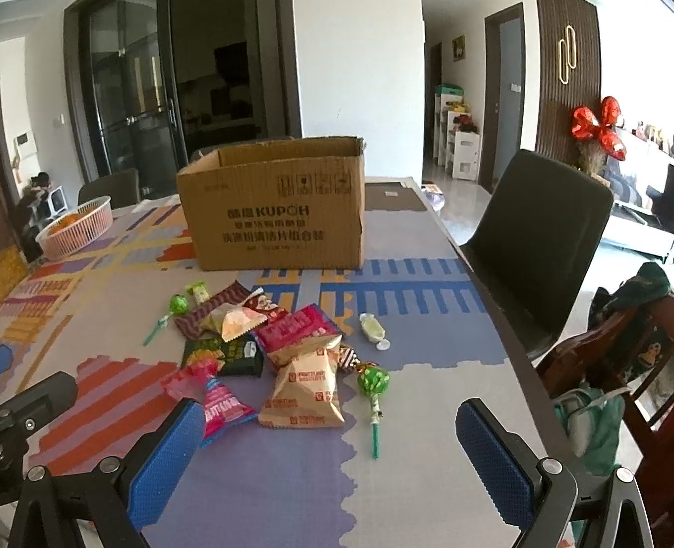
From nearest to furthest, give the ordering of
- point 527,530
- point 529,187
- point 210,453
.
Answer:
point 527,530, point 210,453, point 529,187

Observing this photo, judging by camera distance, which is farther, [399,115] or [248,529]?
[399,115]

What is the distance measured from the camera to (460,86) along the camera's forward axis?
3.357 meters

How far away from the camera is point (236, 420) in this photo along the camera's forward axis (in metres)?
0.209

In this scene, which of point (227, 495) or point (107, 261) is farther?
point (107, 261)

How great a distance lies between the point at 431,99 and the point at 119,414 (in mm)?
4762

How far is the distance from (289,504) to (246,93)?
3.877 metres

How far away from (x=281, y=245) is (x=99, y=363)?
27.4cm

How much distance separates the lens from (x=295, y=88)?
1.273 m

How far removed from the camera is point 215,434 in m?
0.195

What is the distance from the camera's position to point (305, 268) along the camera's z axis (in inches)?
15.88

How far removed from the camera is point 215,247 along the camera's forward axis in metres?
0.390

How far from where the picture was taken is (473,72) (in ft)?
9.473

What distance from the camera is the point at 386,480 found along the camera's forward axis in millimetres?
175

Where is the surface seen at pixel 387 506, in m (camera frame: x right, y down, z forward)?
(0.035, 0.153, 0.158)

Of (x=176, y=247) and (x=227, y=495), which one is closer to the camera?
(x=227, y=495)

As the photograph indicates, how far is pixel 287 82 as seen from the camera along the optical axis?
125.5 centimetres

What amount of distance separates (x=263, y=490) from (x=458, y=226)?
7.861 feet

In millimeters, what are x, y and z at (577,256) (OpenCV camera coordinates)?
(507, -54, 501)

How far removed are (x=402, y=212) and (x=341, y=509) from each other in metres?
0.506

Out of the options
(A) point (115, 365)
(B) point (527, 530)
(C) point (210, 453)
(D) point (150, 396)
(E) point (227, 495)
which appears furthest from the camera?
(A) point (115, 365)

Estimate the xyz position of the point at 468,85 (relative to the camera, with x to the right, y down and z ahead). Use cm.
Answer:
(166.8, -246.8, 312.5)

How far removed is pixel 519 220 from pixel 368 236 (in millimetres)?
471
